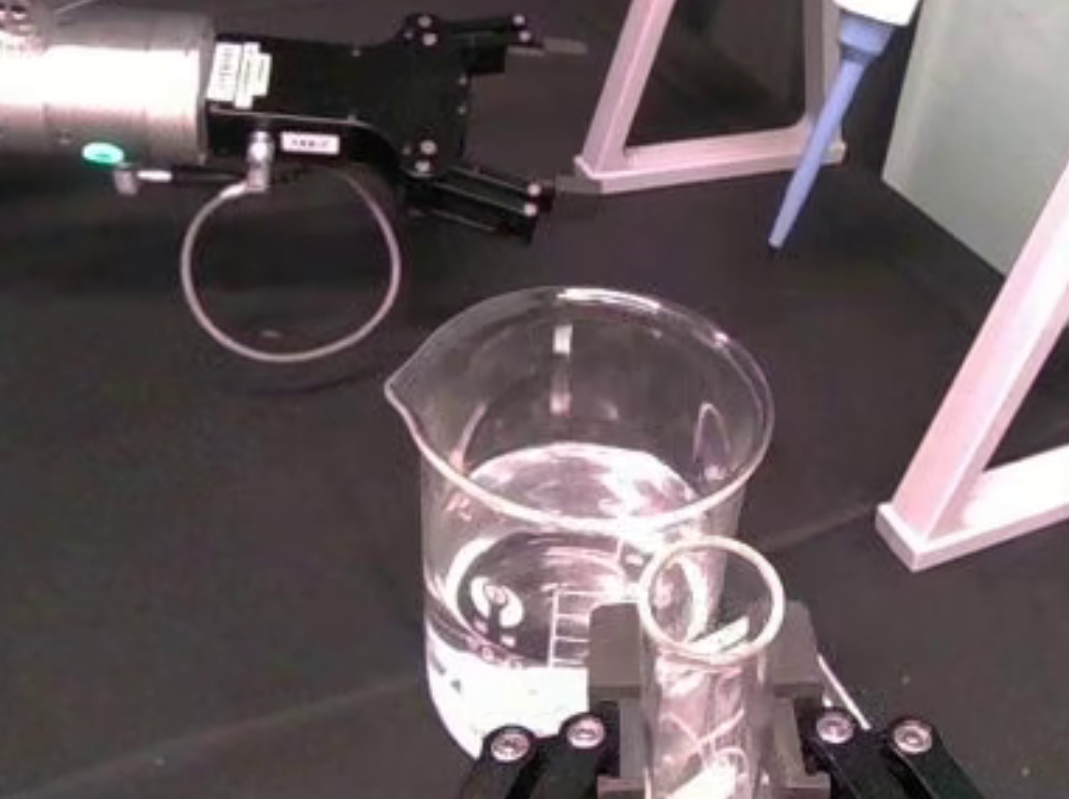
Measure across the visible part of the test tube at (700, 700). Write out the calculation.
Real span ≈ 1.6 cm
Edge pixels: (643, 700), (770, 700)
Span in the image = 770 − 643 = 127 px
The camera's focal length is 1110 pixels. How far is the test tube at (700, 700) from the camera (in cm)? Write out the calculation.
Distance from the camera = focal length × real span / span in the image = 1110 × 1.6 / 127 = 14.0 cm
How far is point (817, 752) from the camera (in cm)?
13.9
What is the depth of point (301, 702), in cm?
33.7
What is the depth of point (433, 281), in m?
0.523
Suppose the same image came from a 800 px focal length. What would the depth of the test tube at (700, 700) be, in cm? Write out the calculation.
Distance from the camera = focal length × real span / span in the image = 800 × 1.6 / 127 = 10.1 cm
